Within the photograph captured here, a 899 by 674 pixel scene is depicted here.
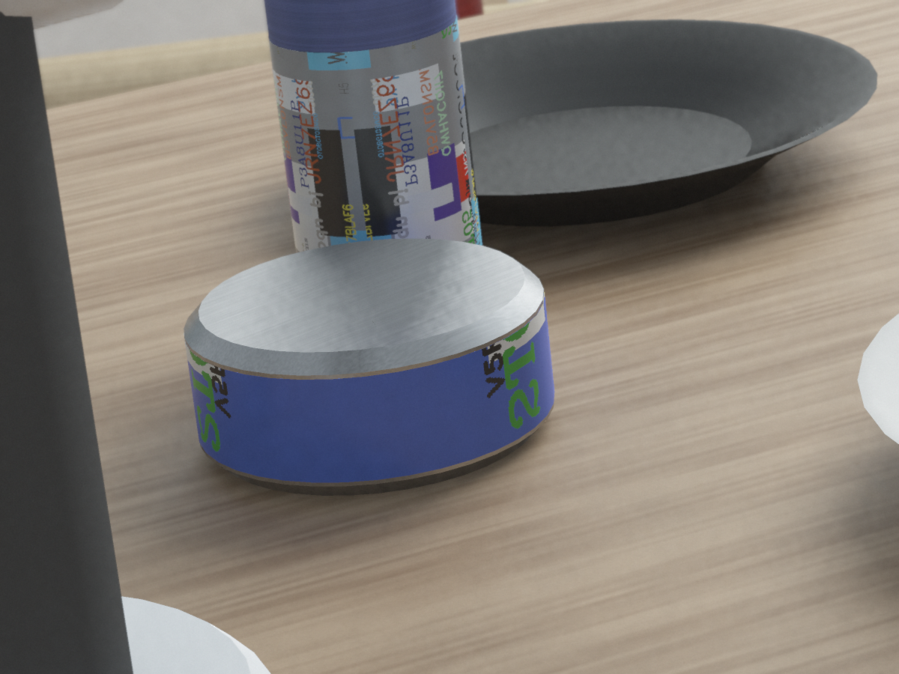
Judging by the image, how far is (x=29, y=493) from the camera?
1.780ft

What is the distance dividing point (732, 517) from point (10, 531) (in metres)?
0.22

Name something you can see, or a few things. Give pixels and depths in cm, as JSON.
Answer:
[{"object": "can", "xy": [370, 366], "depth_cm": 73.6}]

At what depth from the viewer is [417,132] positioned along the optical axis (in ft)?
2.70

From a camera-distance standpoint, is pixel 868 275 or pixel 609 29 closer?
pixel 868 275

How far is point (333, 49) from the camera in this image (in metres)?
0.81

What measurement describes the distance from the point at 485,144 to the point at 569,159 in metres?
0.03

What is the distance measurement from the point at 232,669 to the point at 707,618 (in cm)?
12.1

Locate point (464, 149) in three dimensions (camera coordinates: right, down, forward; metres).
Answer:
(0.004, -0.048, 0.837)

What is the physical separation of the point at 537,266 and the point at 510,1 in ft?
8.52

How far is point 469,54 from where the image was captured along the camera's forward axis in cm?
102.5

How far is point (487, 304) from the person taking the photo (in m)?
0.76

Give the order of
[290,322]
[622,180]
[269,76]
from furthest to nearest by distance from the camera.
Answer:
1. [269,76]
2. [622,180]
3. [290,322]

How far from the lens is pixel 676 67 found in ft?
3.32

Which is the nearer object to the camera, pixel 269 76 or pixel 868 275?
pixel 868 275

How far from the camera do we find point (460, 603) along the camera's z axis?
27.13 inches

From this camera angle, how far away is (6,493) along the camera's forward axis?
21.20 inches

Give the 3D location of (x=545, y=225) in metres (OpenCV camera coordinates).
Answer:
(0.026, -0.031, 0.916)
